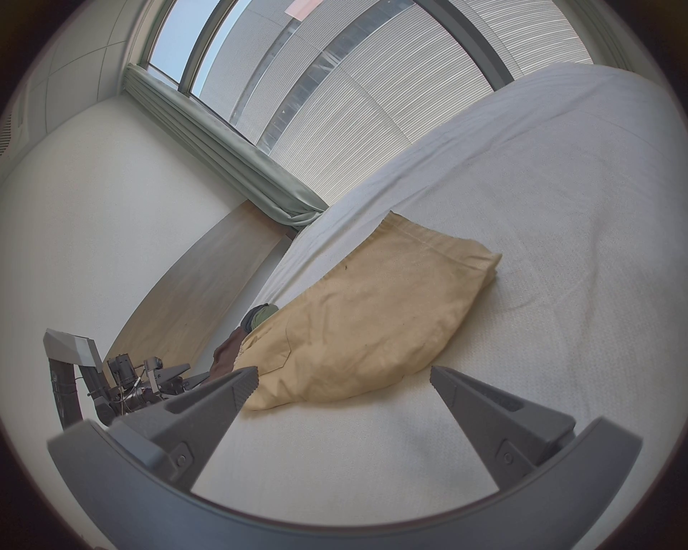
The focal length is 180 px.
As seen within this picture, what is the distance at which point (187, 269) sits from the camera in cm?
82.3

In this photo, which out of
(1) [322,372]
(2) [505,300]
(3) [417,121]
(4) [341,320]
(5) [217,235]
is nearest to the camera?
(2) [505,300]

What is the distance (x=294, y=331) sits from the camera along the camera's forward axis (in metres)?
0.283

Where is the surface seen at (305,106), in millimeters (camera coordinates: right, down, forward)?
(-226, -1016, 862)

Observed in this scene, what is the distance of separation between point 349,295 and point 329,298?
0.151ft

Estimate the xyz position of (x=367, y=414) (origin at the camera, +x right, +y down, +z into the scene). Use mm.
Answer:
(21, 120, 137)

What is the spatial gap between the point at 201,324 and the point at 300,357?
0.861 m

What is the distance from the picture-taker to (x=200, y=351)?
28.56 inches

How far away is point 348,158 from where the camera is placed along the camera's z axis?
1051 millimetres

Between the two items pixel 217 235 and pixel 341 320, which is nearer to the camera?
pixel 341 320

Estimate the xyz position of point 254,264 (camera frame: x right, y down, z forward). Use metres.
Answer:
(-0.556, -0.071, 1.095)

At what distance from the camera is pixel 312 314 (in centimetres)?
28.6

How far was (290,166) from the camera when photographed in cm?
115.6

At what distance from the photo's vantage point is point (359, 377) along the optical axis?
0.153 m

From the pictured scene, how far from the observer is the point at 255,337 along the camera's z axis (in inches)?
15.41

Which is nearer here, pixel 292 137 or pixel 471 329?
pixel 471 329

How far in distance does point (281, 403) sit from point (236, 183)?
4.582ft

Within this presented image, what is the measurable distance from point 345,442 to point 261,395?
17.8cm

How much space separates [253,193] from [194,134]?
659 millimetres

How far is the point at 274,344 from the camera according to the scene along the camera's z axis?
0.286 m

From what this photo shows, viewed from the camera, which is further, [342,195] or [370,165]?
[342,195]

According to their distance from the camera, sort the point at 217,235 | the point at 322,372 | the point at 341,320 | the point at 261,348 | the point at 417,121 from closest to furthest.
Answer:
the point at 322,372 < the point at 341,320 < the point at 261,348 < the point at 417,121 < the point at 217,235

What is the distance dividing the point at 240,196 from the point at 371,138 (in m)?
1.001
